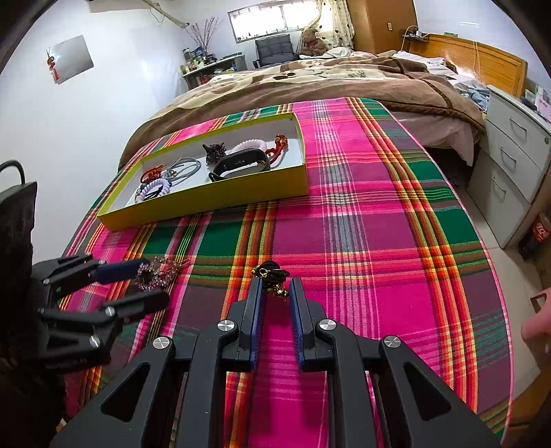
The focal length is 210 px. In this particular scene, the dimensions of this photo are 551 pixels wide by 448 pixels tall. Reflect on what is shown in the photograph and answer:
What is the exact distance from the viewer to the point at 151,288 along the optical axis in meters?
0.159

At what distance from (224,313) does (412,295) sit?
0.420 feet

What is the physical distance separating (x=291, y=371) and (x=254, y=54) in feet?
10.314

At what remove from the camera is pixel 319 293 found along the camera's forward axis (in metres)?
0.132

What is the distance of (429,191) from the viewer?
0.162 meters

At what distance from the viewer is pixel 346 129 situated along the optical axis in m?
0.270

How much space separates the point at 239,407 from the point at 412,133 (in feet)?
2.739

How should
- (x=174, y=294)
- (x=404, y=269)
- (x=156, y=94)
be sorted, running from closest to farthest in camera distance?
(x=404, y=269) → (x=174, y=294) → (x=156, y=94)

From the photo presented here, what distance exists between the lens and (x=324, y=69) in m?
0.860

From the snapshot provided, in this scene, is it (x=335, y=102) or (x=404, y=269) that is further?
(x=335, y=102)

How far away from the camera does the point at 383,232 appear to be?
0.149 meters

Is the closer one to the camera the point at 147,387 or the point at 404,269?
the point at 147,387

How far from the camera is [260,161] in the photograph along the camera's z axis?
24.3 cm

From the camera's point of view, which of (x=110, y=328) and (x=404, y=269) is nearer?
(x=110, y=328)

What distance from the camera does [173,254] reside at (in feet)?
0.602

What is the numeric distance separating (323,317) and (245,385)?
6.7 cm

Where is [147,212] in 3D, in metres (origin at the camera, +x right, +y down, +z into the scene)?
(-0.143, -0.021, 0.209)

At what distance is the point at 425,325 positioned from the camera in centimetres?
9.7

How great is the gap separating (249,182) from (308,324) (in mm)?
135

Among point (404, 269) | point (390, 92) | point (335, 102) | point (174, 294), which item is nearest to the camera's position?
point (404, 269)

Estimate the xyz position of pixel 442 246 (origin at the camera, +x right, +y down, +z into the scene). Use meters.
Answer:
(0.131, 0.012, 0.126)

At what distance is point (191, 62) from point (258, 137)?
2.900 m

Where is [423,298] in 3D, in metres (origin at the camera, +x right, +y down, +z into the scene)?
(0.098, 0.044, 0.108)
